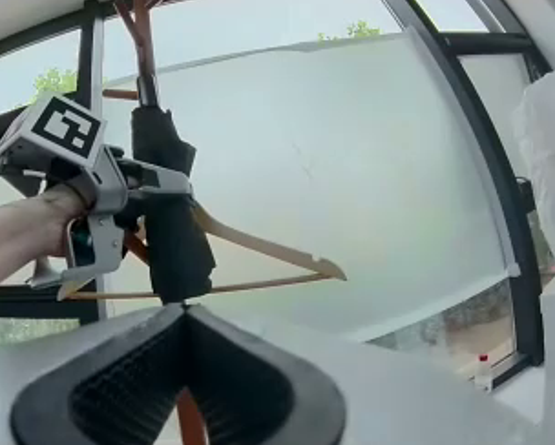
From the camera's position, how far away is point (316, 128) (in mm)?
1062

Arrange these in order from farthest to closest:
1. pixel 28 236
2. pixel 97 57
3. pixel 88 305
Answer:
pixel 97 57
pixel 88 305
pixel 28 236

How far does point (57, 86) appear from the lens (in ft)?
3.058

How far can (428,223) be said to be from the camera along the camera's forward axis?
107.3 centimetres

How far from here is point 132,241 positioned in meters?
0.277

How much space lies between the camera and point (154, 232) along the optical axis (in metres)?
0.282

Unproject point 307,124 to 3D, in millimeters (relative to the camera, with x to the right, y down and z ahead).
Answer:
(129, -374, 1059)

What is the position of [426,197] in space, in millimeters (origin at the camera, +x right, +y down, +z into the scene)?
(583, -78, 1086)

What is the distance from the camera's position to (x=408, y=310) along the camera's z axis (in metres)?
1.016

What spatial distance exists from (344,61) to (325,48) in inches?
4.04

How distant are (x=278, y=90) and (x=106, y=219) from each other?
40.86 inches

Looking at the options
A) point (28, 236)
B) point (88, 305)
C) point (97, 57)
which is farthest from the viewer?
point (97, 57)

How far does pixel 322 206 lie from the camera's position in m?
1.017

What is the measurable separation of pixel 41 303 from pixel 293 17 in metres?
1.672

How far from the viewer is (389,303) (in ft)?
3.311

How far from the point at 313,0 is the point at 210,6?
550 mm

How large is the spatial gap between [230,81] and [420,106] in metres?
0.840

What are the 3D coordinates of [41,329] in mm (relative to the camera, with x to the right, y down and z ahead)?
(-818, 445, 760)

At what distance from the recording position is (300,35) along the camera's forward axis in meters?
1.153

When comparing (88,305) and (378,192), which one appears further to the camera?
(378,192)

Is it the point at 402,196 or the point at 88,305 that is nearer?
the point at 88,305

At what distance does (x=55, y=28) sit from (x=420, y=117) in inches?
75.61
